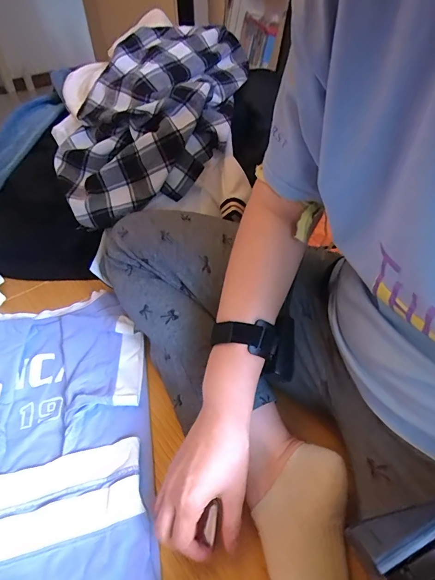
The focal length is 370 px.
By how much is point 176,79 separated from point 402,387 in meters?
0.589

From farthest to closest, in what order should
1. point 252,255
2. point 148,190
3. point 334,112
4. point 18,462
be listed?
point 148,190, point 18,462, point 252,255, point 334,112

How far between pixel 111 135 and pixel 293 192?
1.384 feet

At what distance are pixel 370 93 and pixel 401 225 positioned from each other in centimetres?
9.1

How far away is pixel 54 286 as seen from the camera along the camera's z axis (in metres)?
0.675

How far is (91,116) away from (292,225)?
1.527 feet

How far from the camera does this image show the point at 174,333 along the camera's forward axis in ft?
1.508

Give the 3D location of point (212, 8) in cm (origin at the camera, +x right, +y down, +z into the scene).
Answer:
(-1.9, -102.6, 133.9)

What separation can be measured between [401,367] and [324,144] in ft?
0.653

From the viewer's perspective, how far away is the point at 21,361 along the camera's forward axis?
53.5 cm

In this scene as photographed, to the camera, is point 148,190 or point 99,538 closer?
point 99,538

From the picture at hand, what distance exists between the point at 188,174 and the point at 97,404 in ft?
1.280

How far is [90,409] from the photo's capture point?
48.1 centimetres

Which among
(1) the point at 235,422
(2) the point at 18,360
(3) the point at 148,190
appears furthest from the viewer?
(3) the point at 148,190

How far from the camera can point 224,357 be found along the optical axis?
1.203 ft

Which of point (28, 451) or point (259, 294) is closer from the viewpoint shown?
point (259, 294)

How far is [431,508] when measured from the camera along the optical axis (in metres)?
0.256

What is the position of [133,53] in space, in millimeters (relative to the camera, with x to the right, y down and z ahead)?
(-153, -433, 672)

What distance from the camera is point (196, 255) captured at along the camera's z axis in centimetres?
48.3

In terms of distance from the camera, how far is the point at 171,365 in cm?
47.5

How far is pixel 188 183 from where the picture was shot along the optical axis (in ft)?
2.085

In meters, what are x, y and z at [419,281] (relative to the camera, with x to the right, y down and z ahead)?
(0.143, -0.006, 0.260)
